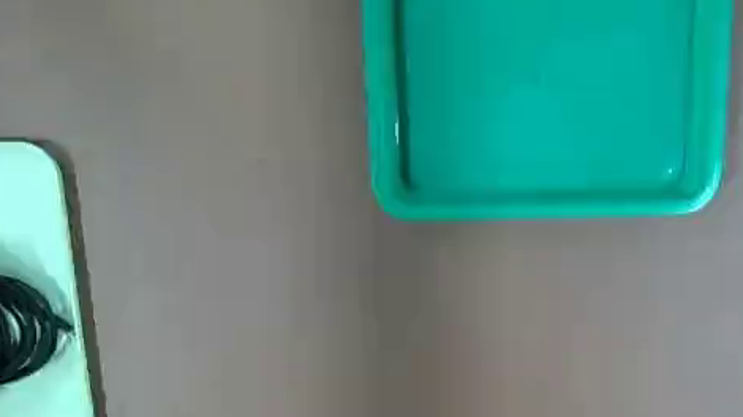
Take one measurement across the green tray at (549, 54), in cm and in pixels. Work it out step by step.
Real span ~ 33.7 cm
Opposite edges: (365, 71), (729, 64)
Apparent span = sqrt((729 - 365)**2 + (71 - 64)**2) = 364 px
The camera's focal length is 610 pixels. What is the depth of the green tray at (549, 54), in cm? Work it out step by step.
Distance from the camera = focal length * real span / apparent span = 610 * 33.7 / 364 = 56.5 cm
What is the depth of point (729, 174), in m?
0.60
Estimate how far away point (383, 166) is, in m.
0.58
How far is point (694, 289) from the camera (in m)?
0.63
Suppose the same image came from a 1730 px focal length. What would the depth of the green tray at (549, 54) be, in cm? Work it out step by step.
Distance from the camera = focal length * real span / apparent span = 1730 * 33.7 / 364 = 160.2 cm
